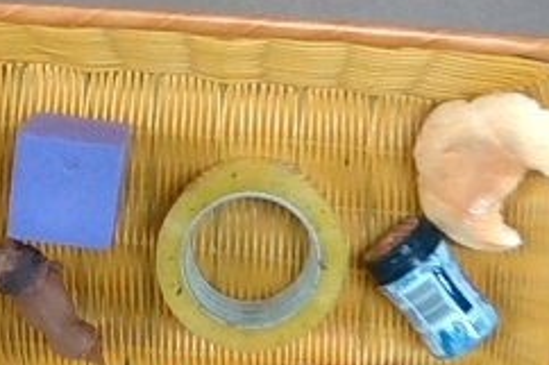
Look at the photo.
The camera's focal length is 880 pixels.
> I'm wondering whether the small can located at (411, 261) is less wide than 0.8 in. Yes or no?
No.
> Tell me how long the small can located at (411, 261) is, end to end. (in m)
I'd put the small can located at (411, 261) at 0.085 m.
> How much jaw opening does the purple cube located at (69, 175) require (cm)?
6.2 cm or so.
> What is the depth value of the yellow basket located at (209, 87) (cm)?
53.2 cm, roughly.
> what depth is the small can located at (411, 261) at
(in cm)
Its depth is about 51.8 cm.
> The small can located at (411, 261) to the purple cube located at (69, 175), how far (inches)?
8.1 in
